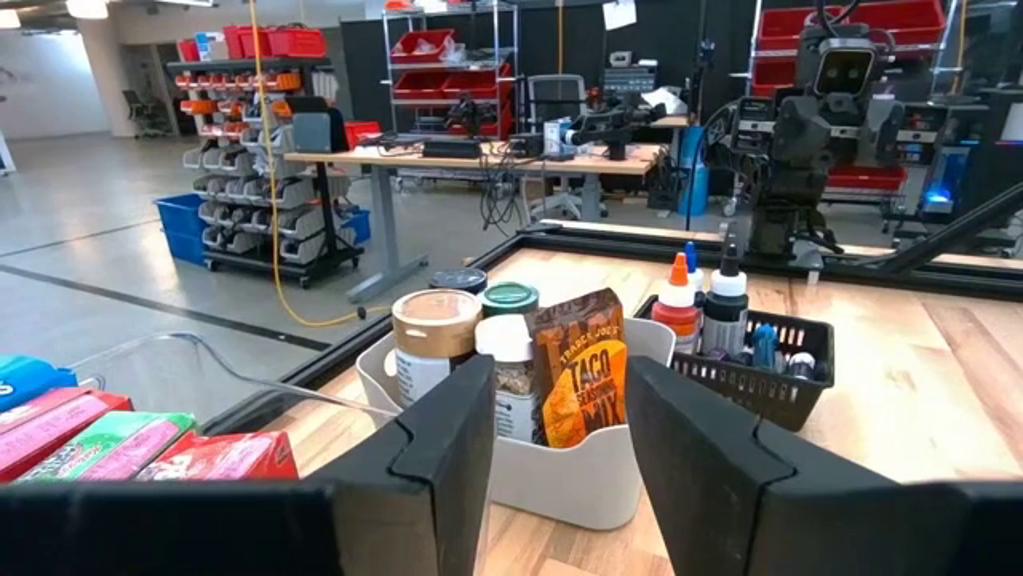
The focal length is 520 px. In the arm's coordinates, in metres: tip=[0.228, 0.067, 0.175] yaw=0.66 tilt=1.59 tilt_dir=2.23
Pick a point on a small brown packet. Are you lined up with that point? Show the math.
Small brown packet: at (577, 328)
Where the gripper would land if it went straight down: below the image
Error right in the image ≈ 0.027 m
Error up in the image ≈ 0.188 m
Image right, in the arm's axes = (cos(yaw), sin(yaw)) = (cos(0.66), sin(0.66)) = (0.790, 0.613)
Image up, in the arm's axes = (-sin(yaw), cos(yaw)) = (-0.613, 0.790)
Move = error right * image right + error up * image up = 0.027 * (0.790, 0.613) + 0.188 * (-0.613, 0.790) = (-0.094, 0.165) m
New position = tip + move = (0.228, 0.067) + (-0.094, 0.165) = (0.134, 0.232) m
Distance to move = sqrt((-0.094)^2 + 0.165^2) = 0.190 m
Lined up (within 0.02 m)? 0.190 >= 0.02, so no
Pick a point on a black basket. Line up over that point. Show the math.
Black basket: at (779, 397)
Where the gripper would land if it went straight down: below the image
Error right in the image ≈ 0.180 m
Error up in the image ≈ 0.226 m
Image right, in the arm's axes = (cos(yaw), sin(yaw)) = (cos(0.66), sin(0.66)) = (0.790, 0.613)
Image up, in the arm's axes = (-sin(yaw), cos(yaw)) = (-0.613, 0.790)
Move = error right * image right + error up * image up = 0.180 * (0.790, 0.613) + 0.226 * (-0.613, 0.790) = (0.004, 0.289) m
New position = tip + move = (0.228, 0.067) + (0.004, 0.289) = (0.232, 0.356) m
Distance to move = sqrt(0.004^2 + 0.289^2) = 0.289 m
Lined up already (within 0.02 m)? 0.289 >= 0.02, so no
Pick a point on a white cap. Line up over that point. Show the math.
White cap: at (502, 338)
Where the gripper would land if it went straight down: below the image
Error right in the image ≈ -0.018 m
Error up in the image ≈ 0.180 m
Image right, in the arm's axes = (cos(yaw), sin(yaw)) = (cos(0.66), sin(0.66)) = (0.790, 0.613)
Image up, in the arm's axes = (-sin(yaw), cos(yaw)) = (-0.613, 0.790)
Move = error right * image right + error up * image up = -0.018 * (0.790, 0.613) + 0.180 * (-0.613, 0.790) = (-0.125, 0.131) m
New position = tip + move = (0.228, 0.067) + (-0.125, 0.131) = (0.103, 0.198) m
Distance to move = sqrt((-0.125)^2 + 0.131^2) = 0.181 m
Lined up already (within 0.02 m)? 0.181 >= 0.02, so no
